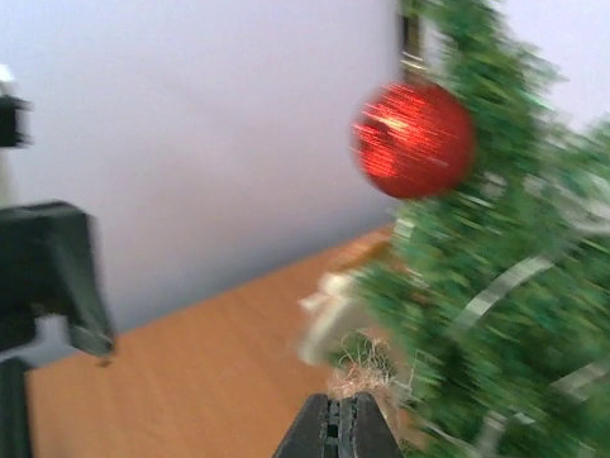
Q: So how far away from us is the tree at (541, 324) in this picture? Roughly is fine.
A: About 0.21 m.
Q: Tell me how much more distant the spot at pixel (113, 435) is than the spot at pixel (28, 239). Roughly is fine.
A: About 0.34 m.
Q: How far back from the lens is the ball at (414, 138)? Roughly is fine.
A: About 0.19 m.
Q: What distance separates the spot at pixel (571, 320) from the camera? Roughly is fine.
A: About 0.21 m.
